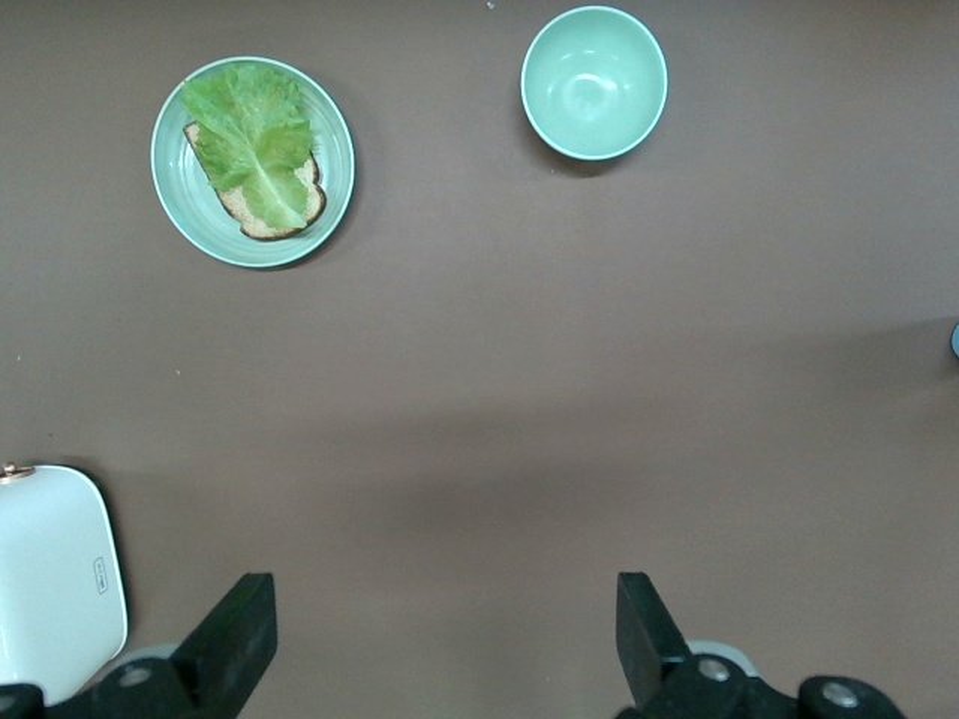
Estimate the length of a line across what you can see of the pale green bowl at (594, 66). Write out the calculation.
True size ~ 13.5 cm
Edge pixels: (520, 83), (666, 83)
Size in pixels = 666 - 520 = 146 px
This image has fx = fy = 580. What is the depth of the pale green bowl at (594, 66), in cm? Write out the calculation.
Distance from the camera = focal length * true size / size in pixels = 580 * 13.5 / 146 = 53.6 cm
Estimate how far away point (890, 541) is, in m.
0.65
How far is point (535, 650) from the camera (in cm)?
66.7
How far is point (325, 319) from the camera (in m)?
0.61
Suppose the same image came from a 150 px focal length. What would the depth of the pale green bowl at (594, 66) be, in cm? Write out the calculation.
Distance from the camera = focal length * true size / size in pixels = 150 * 13.5 / 146 = 13.9 cm
